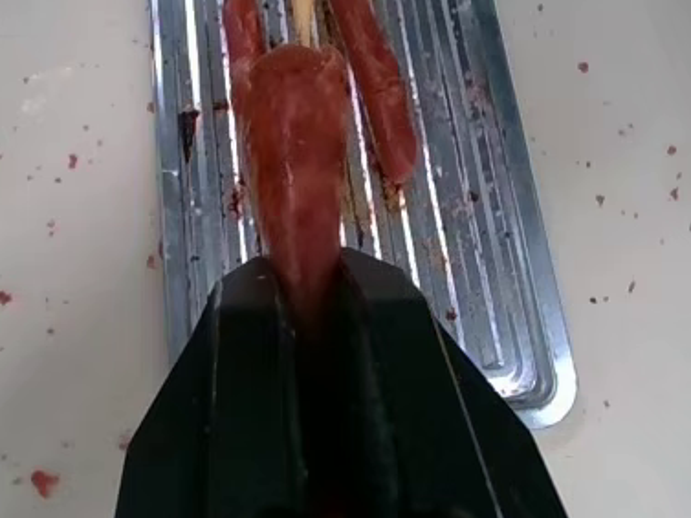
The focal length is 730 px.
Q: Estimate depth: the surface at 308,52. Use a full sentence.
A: In this image, the depth of the surface at 308,52 is roughly 0.097 m.
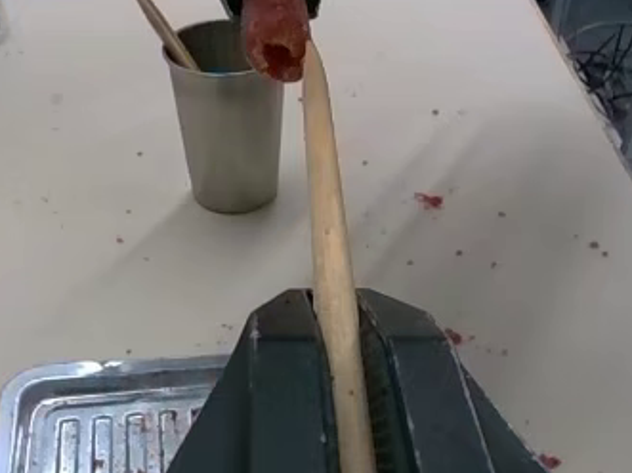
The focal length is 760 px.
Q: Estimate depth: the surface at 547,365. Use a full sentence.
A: In this image, the depth of the surface at 547,365 is roughly 0.308 m.
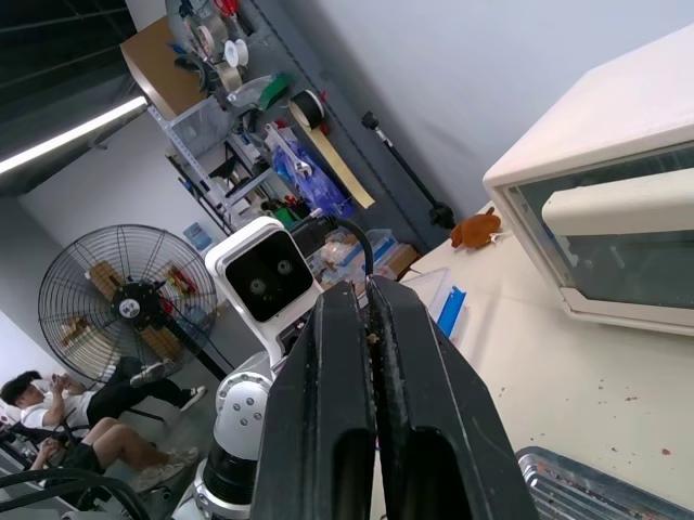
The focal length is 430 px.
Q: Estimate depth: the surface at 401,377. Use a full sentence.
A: In this image, the depth of the surface at 401,377 is roughly 0.065 m.
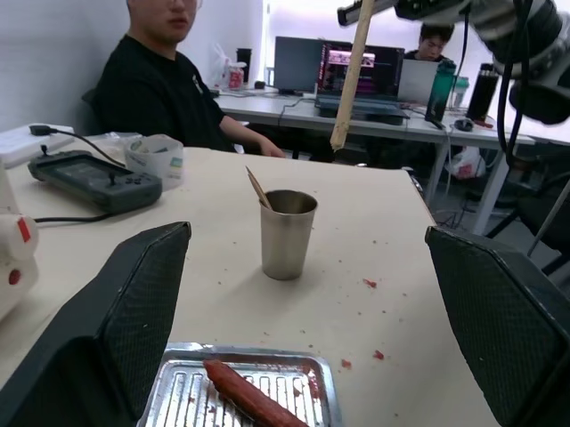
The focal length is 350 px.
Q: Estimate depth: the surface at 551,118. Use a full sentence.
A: In this image, the depth of the surface at 551,118 is roughly 0.347 m.
